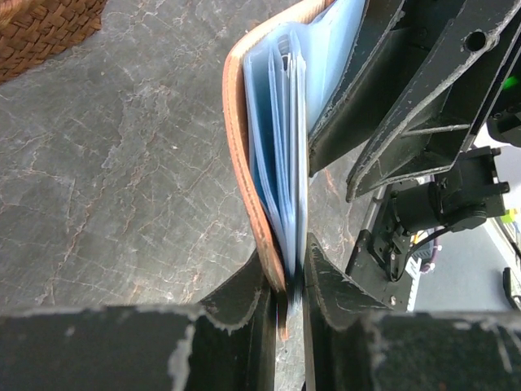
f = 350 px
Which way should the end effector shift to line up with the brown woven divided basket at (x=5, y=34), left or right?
The brown woven divided basket? left.
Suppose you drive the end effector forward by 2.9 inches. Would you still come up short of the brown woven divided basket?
yes
